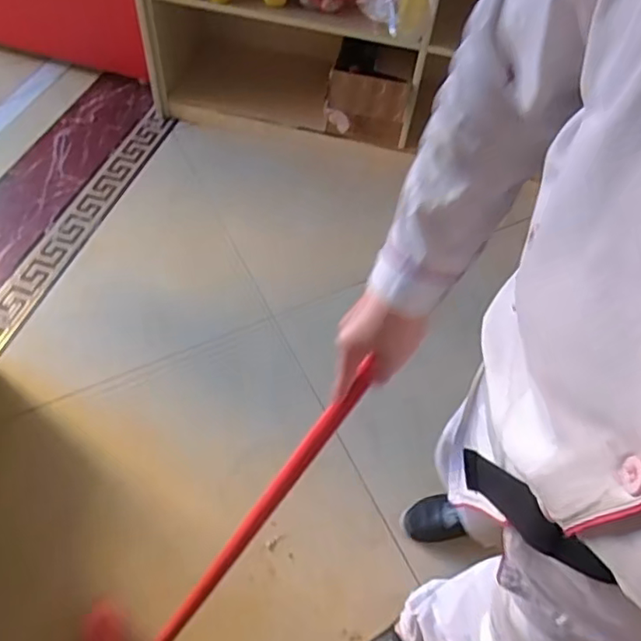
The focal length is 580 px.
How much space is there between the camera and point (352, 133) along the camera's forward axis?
5.687 ft

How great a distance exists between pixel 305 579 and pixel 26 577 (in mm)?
615

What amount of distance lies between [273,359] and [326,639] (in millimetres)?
587

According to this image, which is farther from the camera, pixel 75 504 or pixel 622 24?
pixel 75 504

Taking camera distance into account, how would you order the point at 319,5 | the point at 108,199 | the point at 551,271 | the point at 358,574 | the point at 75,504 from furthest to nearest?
the point at 108,199, the point at 319,5, the point at 75,504, the point at 358,574, the point at 551,271

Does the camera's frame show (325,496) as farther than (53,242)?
No

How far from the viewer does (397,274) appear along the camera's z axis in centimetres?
47.6

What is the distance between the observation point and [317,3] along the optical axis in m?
1.494

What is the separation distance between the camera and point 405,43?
4.898 ft

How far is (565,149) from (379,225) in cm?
137.4

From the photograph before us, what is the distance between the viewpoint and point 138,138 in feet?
5.973

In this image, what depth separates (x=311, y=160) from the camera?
1.728 m

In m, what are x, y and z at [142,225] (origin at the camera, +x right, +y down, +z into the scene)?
(-0.495, -0.267, 1.596)

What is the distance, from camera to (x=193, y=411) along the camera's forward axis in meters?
1.348

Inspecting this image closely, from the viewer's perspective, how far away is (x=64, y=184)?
166.7 cm

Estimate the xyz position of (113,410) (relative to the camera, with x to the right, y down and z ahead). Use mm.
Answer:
(-457, 195, 1306)

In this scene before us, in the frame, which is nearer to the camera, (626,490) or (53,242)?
(626,490)

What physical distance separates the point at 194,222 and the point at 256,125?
379 mm

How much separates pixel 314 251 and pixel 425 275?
1176 mm

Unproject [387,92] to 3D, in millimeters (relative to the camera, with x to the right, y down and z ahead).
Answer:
(191, -652, 1619)

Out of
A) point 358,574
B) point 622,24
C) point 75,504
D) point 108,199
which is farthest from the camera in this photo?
point 108,199

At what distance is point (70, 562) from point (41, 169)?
1066 mm

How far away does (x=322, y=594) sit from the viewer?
1184 mm
